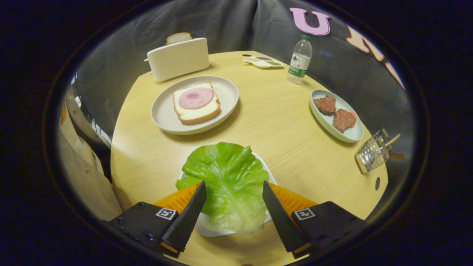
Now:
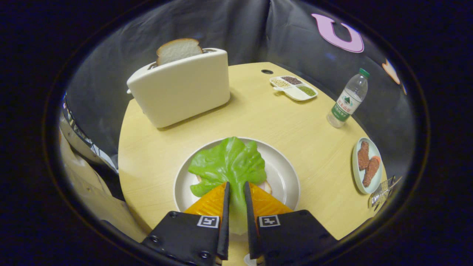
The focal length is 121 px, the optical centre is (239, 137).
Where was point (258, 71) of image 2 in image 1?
[240, 55]
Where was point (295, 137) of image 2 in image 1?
[250, 83]
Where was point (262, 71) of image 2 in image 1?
[243, 55]
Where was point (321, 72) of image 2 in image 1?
hidden
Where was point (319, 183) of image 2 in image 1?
[267, 109]
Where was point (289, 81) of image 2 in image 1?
[261, 59]
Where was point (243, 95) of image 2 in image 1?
[220, 66]
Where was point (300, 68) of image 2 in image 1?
[278, 53]
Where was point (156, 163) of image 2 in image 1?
[152, 99]
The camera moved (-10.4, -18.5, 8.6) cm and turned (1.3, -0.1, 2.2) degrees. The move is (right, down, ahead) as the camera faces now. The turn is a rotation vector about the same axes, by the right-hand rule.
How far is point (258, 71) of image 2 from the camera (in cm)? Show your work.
Same point in image 1: (240, 55)
Lens distortion: too large to triangulate
Estimated depth ≈ 46.8 cm
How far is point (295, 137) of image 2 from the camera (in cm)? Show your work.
Same point in image 1: (250, 83)
Lens distortion: too large to triangulate
Estimated depth ≈ 26.3 cm
